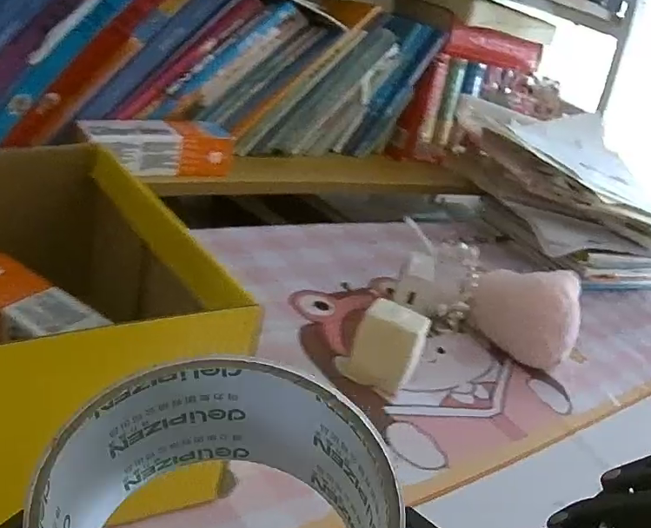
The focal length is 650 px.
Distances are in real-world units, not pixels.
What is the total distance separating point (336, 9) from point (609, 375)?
0.491m

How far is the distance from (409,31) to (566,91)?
313 millimetres

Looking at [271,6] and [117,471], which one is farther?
[271,6]

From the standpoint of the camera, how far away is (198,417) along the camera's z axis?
15.6cm

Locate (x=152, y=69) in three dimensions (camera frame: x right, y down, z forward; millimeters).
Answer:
(-160, -192, 594)

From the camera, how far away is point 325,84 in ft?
2.365

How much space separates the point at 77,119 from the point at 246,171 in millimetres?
179

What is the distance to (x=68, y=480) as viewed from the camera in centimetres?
12.8

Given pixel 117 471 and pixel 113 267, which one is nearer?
pixel 117 471

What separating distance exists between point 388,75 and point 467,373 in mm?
419

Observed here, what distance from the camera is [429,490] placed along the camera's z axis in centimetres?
36.6

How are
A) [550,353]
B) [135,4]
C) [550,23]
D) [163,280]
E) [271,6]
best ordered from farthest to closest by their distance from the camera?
1. [550,23]
2. [271,6]
3. [135,4]
4. [550,353]
5. [163,280]

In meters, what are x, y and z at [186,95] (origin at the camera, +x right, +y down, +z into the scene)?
(-0.134, -0.172, 0.628)

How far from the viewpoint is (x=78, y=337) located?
0.216m

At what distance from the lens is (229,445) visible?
0.532 feet

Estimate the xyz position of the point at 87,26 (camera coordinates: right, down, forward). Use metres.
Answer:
(-0.205, -0.223, 0.535)

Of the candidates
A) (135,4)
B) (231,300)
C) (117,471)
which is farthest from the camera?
(135,4)

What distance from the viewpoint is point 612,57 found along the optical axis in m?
0.868

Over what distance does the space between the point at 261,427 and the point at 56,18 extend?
0.494m

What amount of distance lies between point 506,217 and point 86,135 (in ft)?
1.664

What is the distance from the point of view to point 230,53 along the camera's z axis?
0.629 m

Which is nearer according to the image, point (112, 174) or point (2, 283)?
point (2, 283)

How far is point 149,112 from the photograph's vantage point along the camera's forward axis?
2.002 ft
